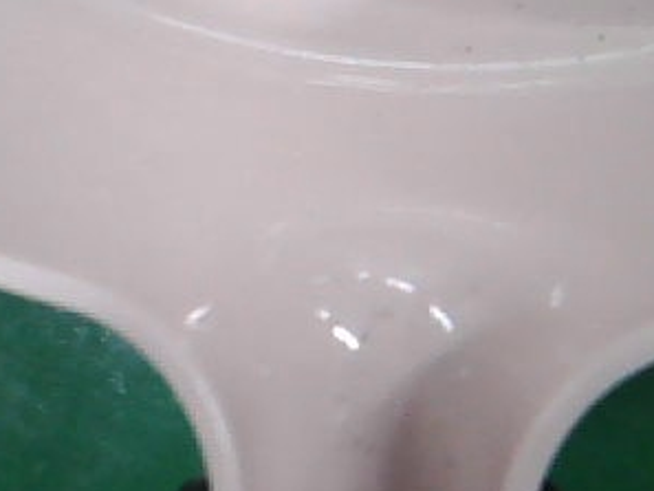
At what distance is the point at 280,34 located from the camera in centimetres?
15.1

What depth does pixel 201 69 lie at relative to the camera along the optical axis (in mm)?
148

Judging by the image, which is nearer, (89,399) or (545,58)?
(545,58)

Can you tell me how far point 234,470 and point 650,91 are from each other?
7.5cm

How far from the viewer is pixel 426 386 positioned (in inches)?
4.17

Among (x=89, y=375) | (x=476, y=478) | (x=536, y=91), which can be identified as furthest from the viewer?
(x=89, y=375)

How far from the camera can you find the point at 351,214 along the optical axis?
0.399ft

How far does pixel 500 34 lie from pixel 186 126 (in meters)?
0.044

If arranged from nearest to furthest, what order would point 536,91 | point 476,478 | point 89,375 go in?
point 476,478 → point 536,91 → point 89,375

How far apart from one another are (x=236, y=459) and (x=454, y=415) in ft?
0.070

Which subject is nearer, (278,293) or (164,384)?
(278,293)

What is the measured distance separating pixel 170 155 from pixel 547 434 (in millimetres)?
60

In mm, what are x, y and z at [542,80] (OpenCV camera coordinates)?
(29, -22, 145)

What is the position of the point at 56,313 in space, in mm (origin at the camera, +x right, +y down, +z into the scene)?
(-42, 11, 171)

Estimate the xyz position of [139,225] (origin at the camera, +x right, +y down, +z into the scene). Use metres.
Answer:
(-0.020, -0.002, 0.117)

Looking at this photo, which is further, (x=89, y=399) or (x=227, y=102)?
(x=89, y=399)

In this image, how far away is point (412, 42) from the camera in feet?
0.489

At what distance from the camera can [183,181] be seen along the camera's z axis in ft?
0.418

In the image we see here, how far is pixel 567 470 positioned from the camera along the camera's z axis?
0.602 ft

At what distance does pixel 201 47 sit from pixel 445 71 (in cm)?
3.3

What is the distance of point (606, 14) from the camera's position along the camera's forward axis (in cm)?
14.4

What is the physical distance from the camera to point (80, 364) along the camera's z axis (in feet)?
0.582
